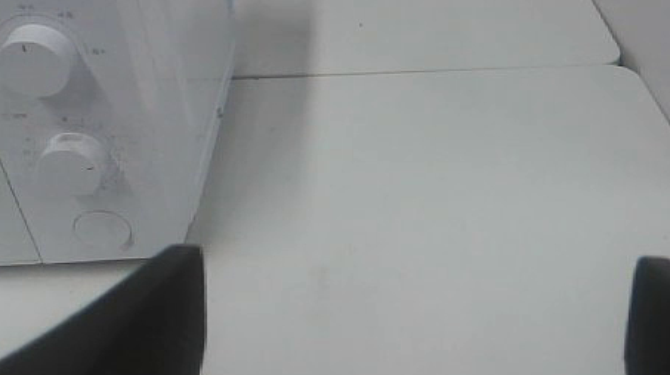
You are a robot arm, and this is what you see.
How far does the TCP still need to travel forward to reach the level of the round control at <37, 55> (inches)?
11.0 in.

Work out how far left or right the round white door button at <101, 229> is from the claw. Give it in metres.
It comes to 0.206 m to the left.

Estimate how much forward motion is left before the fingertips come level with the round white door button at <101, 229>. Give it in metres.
Roughly 0.334 m ahead of the tips.

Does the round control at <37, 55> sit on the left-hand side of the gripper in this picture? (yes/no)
yes

